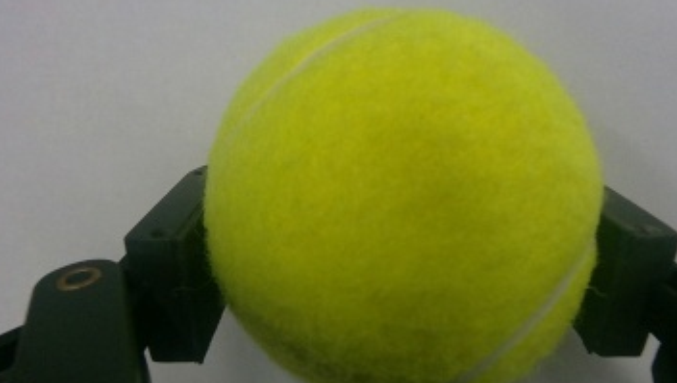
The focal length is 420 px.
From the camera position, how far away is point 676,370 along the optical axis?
2.57 inches

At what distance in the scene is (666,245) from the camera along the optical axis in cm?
6.8

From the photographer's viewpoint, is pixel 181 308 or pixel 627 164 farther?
pixel 627 164

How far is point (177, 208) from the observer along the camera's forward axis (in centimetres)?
8.2

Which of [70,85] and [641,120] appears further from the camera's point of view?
[70,85]

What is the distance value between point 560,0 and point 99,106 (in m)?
0.143

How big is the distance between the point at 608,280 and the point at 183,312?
3.01 inches

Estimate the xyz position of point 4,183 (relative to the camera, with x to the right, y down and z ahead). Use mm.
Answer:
(-103, -2, 131)

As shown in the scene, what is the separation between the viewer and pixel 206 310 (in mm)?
82

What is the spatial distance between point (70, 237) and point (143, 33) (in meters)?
0.069

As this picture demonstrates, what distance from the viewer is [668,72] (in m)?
0.108

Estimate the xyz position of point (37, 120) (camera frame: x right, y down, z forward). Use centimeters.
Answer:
(-9.6, -2.3, 13.6)

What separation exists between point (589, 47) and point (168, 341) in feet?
0.416

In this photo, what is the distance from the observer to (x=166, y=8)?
14.0 centimetres

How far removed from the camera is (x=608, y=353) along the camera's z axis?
7.5 cm

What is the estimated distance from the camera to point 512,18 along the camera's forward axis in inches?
4.71

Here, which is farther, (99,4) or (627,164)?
(99,4)

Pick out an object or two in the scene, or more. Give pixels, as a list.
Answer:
- yellow tennis ball [404, 204]
